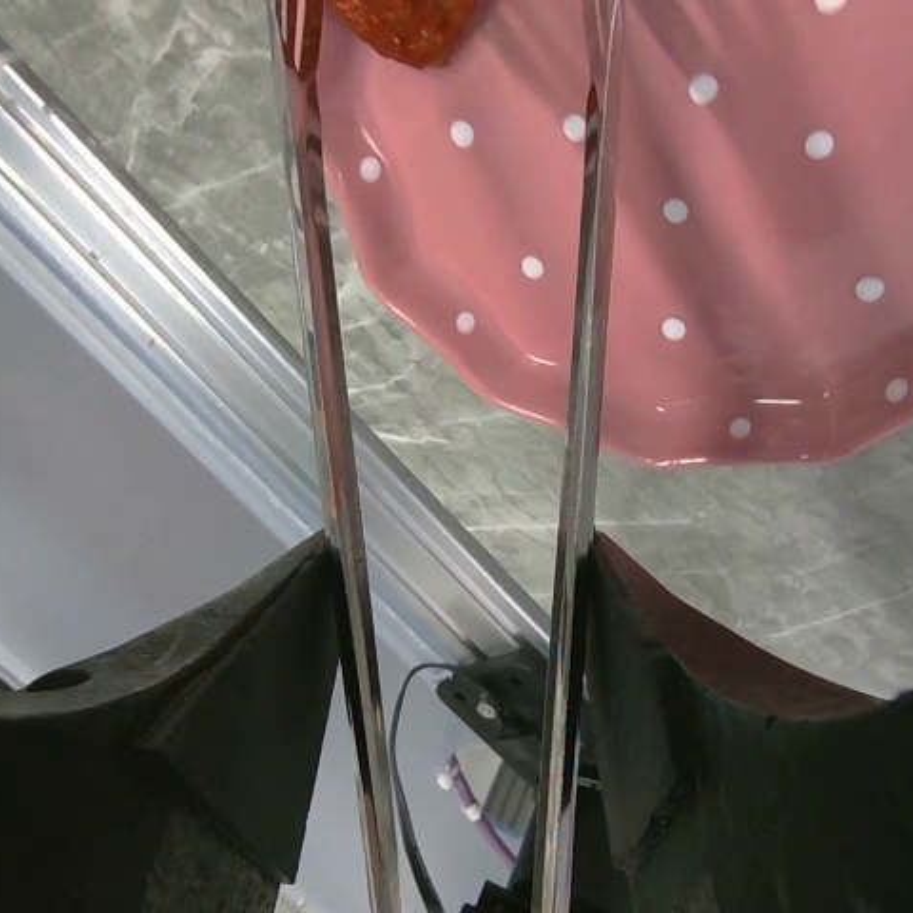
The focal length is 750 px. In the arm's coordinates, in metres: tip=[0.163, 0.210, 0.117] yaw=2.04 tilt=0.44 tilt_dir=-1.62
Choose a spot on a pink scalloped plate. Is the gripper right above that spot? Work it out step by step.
Pink scalloped plate: pixel (851, 172)
Going straight down, the gripper lands at: (460, 545)
Gap right in the image ~ 0.056 m
Gap up in the image ~ 0.052 m
Image right, in the arm's axes = (cos(yaw), sin(yaw)) = (cos(2.04), sin(2.04)) = (-0.452, 0.892)
Image up, in the arm's axes = (-sin(yaw), cos(yaw)) = (-0.892, -0.452)
Move = gap right * image right + gap up * image up = 0.056 * (-0.452, 0.892) + 0.052 * (-0.892, -0.452) = (-0.072, 0.026) m
Goal = tip + move = (0.163, 0.210) + (-0.072, 0.026) = (0.091, 0.236) m
Distance to move = sqrt((-0.072)**2 + 0.026**2) = 0.077 m
Lined up (within 0.02 m)? 0.077 >= 0.02, so no
